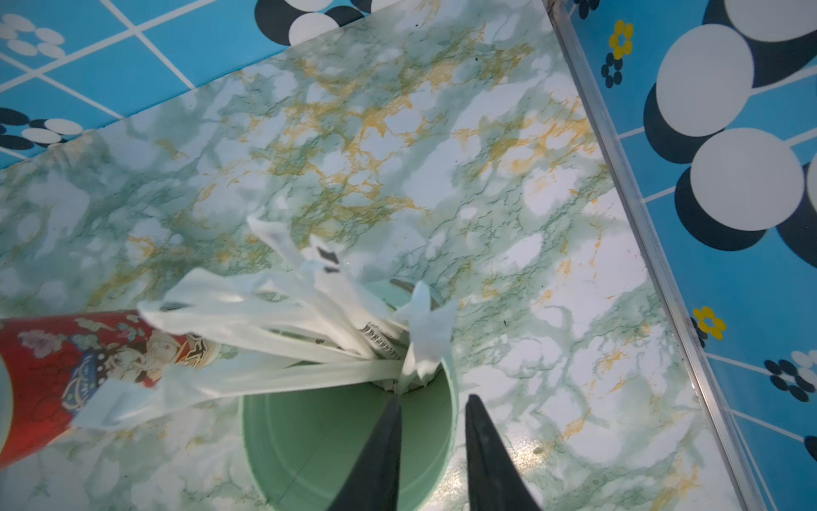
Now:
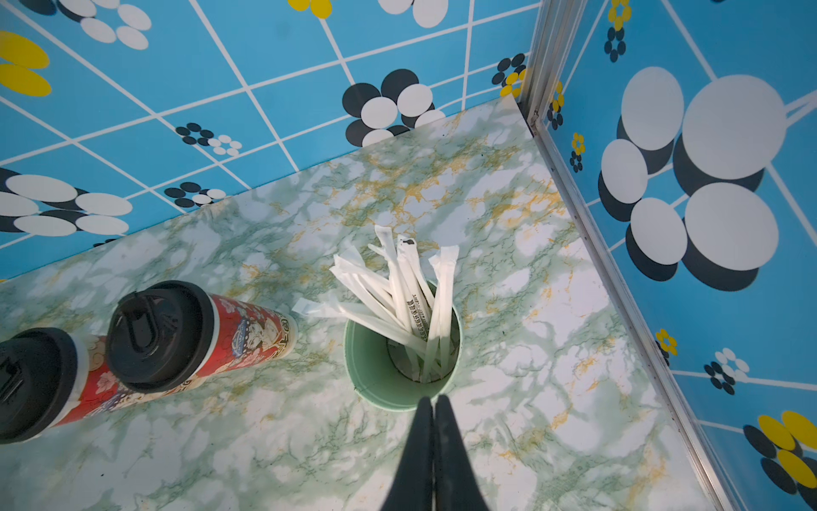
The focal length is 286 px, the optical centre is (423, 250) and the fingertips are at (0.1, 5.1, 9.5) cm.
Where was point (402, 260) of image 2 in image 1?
[327, 291]
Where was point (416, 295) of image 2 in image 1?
[372, 321]
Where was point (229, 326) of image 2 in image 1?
[49, 379]
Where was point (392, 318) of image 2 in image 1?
[337, 352]
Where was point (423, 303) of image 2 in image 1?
[385, 328]
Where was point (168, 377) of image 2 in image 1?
out of view
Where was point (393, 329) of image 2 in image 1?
[337, 371]
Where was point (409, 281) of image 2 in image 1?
[353, 311]
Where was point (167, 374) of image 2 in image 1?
out of view
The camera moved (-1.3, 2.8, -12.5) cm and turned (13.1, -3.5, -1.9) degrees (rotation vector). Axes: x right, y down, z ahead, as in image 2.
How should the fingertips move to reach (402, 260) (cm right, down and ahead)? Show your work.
In image 1: (327, 291)
Lens distortion: small
Without the rotation = (327, 291) rotated by (-13.1, 3.5, 1.9) degrees = (339, 357)
Disparity in y = 357 − 260 = 97 px
Pixels from centre = 357 − 250 = 107 px
Depth = (focal length × move down − pixels from centre × move ahead) ÷ disparity = (286 × 2.8 − 107 × (-12.5)) ÷ 97 = (800.8 − (-1337.5)) ÷ 97 = 2138.3 ÷ 97 = 22.0 cm
Right of the camera = (x − centre x) × depth ÷ focal length = (402 − 423) × 22.0 ÷ 286 = -1.6 cm
Down from the camera = (y − centre y) × depth ÷ focal length = (260 − 250) × 22.0 ÷ 286 = 0.8 cm
From the fingertips = (right, down, depth) − fingertips = (-1.6, 0.8, 22.0) − (0.1, 5.1, 9.5) = (-1.7, -4.3, 12.5) cm
Between the fingers? no
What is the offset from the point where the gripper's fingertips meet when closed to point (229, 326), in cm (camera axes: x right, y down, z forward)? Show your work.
In image 1: (49, 379)
Lens distortion: small
Without the rotation = (49, 379) rotated by (-13.1, 3.5, 1.9) degrees = (44, 440)
Disparity in x = 44 − 229 = -185 px
Pixels from centre = 44 − 423 = -379 px
Depth = (focal length × move right − pixels from centre × move ahead) ÷ disparity = (286 × (-1.3) − (-379) × (-12.5)) ÷ (-185) = (-371.8 − 4737.5) ÷ (-185) = -5109.3 ÷ (-185) = 27.6 cm
Right of the camera ≈ -18.9 cm
Down from the camera ≈ 6.9 cm
From the fingertips = (right, down, depth) − fingertips = (-18.9, 6.9, 27.6) − (0.1, 5.1, 9.5) = (-19.0, 1.8, 18.1) cm
Between the fingers? no
